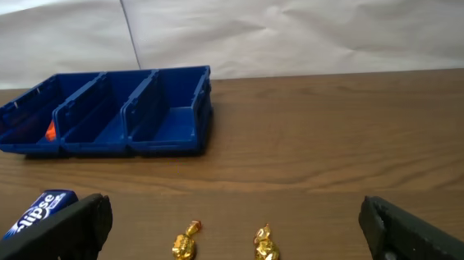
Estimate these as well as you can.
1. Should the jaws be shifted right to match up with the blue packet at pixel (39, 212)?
No
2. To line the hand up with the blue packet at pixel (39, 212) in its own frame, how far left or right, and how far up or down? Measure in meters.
The alignment correction needed for the blue packet at pixel (39, 212) in gripper coordinates is 0.213 meters to the left and 0.150 meters down.
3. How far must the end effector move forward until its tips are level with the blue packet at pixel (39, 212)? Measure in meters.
The remaining forward travel before the fingers are even with the blue packet at pixel (39, 212) is 0.122 meters.
